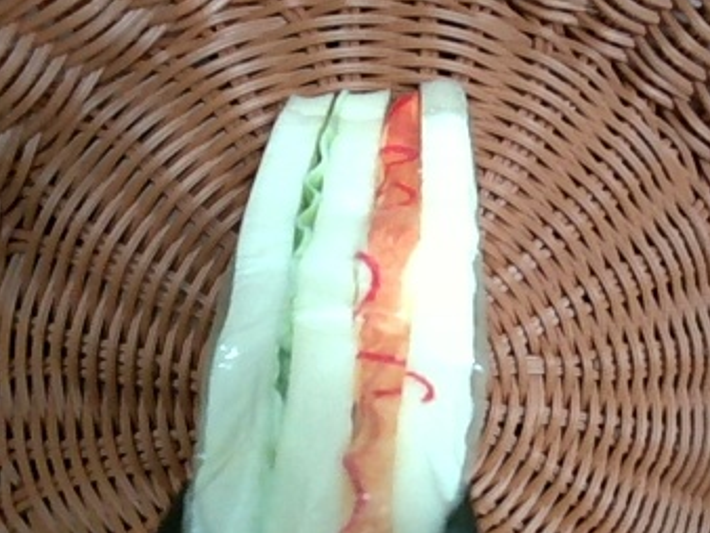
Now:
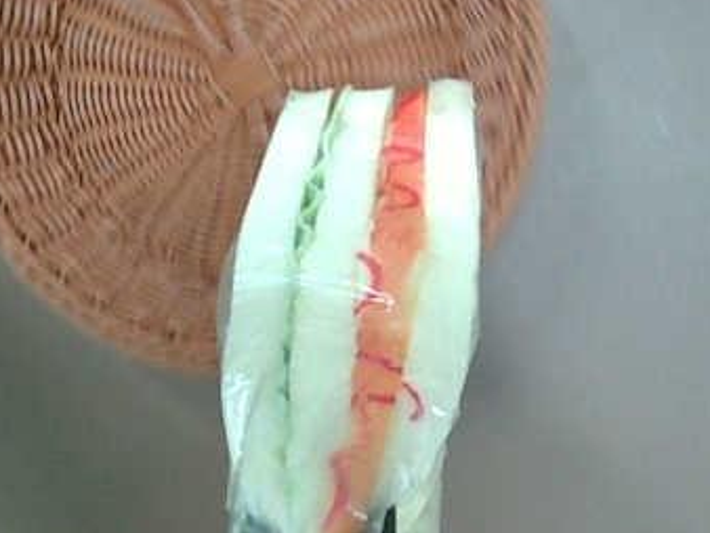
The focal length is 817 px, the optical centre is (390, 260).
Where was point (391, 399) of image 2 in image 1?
moved
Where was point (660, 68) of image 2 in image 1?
out of view
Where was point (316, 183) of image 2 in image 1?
moved
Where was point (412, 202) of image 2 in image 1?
moved
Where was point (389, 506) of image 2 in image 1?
moved
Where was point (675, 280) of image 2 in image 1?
out of view
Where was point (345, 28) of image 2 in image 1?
[579, 338]
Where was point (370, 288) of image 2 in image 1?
moved
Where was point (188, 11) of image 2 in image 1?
hidden
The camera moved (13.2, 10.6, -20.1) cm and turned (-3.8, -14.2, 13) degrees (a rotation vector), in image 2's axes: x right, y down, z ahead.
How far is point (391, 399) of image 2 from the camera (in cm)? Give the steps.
In image 1: it moved, so can't triangulate
Depth ~ 14.3 cm
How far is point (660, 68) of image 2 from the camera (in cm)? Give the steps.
In image 1: out of view, so can't triangulate
Depth ~ 41.0 cm
